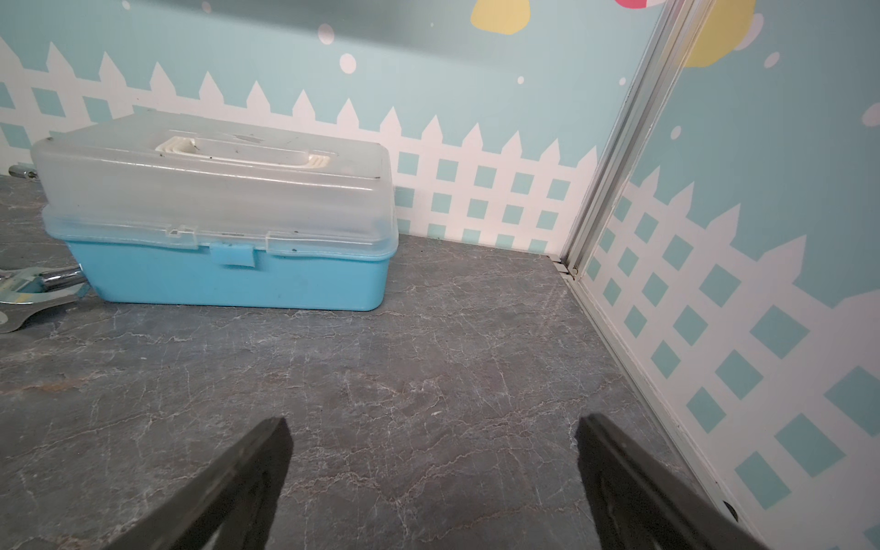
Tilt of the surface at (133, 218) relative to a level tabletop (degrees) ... 78
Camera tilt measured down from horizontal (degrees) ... 32
